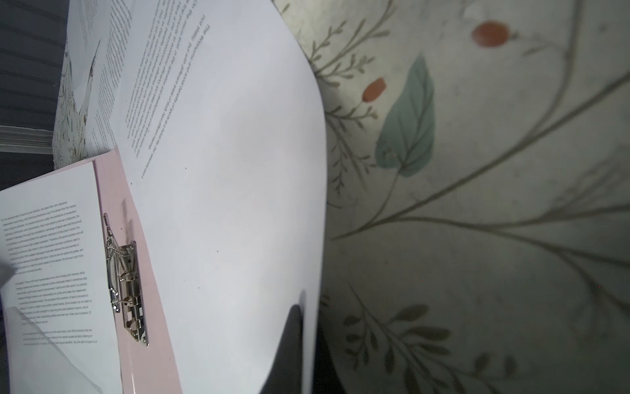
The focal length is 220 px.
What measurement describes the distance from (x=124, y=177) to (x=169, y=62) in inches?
5.37

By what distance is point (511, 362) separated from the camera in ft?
0.186

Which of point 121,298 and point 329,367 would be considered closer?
point 329,367

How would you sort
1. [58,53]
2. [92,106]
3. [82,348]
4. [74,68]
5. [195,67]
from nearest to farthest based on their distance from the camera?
[195,67], [82,348], [92,106], [74,68], [58,53]

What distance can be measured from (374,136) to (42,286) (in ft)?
1.462

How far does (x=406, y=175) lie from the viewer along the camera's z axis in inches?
2.75

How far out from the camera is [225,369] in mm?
126

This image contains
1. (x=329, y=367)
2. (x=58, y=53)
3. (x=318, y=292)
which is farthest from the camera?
(x=58, y=53)

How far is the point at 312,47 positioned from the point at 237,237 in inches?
3.51

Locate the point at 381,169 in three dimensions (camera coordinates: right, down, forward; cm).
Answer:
(2.6, -0.7, 7.4)

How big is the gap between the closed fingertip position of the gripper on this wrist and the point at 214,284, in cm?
6.2

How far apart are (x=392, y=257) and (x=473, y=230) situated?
0.079 ft

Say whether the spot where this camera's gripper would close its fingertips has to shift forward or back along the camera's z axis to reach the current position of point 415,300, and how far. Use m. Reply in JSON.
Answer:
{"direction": "back", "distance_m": 0.024}

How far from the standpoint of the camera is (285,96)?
0.307 ft

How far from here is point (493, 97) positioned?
0.056m

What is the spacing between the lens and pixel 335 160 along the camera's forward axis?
84mm

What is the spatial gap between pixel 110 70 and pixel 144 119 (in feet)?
0.385

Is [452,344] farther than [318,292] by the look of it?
No

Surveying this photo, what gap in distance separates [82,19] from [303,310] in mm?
484

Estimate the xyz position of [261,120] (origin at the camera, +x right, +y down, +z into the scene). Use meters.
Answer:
(-0.020, -0.031, 0.101)

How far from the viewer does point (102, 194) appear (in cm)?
24.8

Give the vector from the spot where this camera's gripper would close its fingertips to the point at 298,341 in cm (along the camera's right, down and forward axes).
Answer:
(-0.1, -0.5, -2.3)

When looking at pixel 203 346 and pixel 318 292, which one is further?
pixel 203 346

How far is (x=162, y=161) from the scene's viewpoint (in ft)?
0.553

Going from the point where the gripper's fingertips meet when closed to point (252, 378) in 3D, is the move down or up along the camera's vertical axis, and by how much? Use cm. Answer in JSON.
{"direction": "down", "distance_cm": 4.0}

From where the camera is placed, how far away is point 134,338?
221mm

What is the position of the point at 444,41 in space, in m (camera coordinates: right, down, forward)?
(0.040, -0.040, 0.062)
